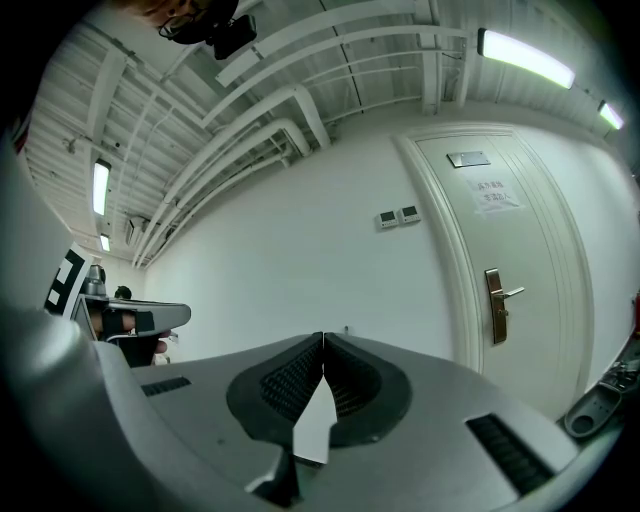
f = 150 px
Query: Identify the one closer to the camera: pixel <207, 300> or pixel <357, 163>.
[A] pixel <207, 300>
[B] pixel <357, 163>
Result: B
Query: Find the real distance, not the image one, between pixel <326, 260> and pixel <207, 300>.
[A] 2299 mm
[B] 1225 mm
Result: B
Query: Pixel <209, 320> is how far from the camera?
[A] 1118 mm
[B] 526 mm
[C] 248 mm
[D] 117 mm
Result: A
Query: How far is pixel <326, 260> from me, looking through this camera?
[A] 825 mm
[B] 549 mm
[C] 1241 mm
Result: A
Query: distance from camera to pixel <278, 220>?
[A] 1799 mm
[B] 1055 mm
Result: B
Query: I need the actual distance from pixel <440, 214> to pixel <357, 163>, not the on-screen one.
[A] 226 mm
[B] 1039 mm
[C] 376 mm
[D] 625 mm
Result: D
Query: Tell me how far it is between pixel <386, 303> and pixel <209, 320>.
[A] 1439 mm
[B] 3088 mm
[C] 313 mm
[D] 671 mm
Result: A
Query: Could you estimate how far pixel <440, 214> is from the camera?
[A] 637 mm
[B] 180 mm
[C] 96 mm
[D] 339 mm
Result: A
